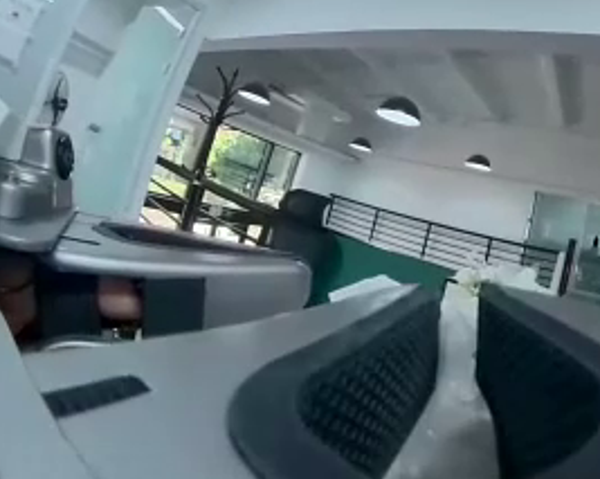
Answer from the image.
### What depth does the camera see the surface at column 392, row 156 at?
647.5 centimeters

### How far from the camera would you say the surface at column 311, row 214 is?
177.8 centimeters

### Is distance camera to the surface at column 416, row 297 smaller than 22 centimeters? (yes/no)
Yes

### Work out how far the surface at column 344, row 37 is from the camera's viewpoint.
189.6 centimeters

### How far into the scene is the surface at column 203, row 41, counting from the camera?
301.1 centimeters

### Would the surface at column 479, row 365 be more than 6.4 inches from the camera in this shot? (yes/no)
No

